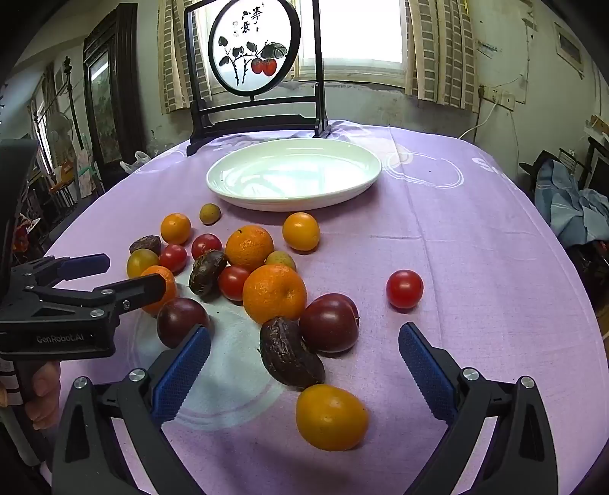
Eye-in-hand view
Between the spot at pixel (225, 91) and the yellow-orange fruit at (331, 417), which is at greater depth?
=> The spot at pixel (225, 91).
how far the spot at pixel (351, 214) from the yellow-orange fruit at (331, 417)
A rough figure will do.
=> 0.22m.
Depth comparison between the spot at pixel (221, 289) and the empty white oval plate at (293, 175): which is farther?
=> The empty white oval plate at (293, 175).
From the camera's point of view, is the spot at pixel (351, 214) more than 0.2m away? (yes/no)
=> Yes.
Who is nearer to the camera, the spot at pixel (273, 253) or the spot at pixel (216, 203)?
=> The spot at pixel (273, 253).
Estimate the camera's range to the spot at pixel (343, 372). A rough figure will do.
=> 0.14m.
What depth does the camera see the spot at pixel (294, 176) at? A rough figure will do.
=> 0.34m.
